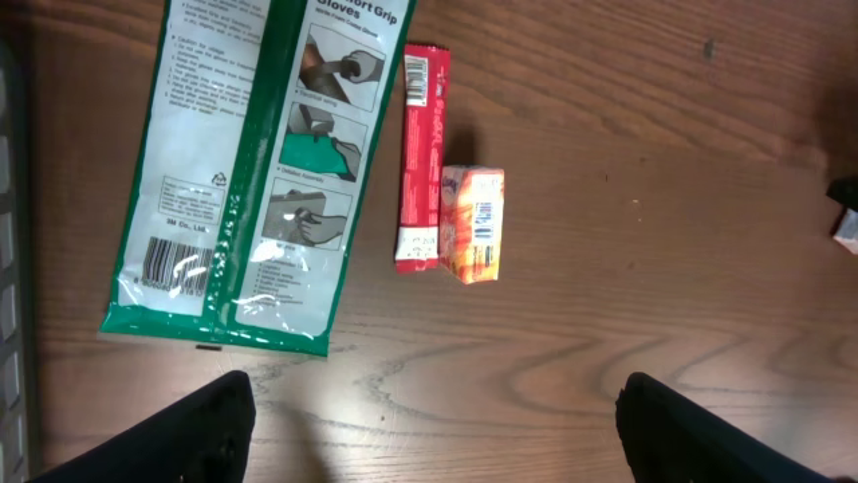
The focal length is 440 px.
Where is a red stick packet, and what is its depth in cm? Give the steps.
Position in the image: (426, 59)
Endpoints: (418, 269), (427, 45)
Span in the image = √((427 - 418)² + (269 - 45)²) = 224 px
True span ≈ 15.5 cm
Depth = focal length × true span / span in the image = 440 × 15.5 / 224 = 30.4 cm
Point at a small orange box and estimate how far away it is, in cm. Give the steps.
Position in the image: (472, 183)
Endpoints: (469, 283), (473, 167)
Span in the image = √((473 - 469)² + (283 - 167)²) = 116 px
True span ≈ 7.5 cm
Depth = focal length × true span / span in the image = 440 × 7.5 / 116 = 28.4 cm
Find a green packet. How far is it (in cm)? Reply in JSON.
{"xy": [272, 82], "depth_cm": 26.0}
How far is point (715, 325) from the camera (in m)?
0.437
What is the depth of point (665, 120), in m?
0.368
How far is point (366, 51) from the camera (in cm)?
27.5
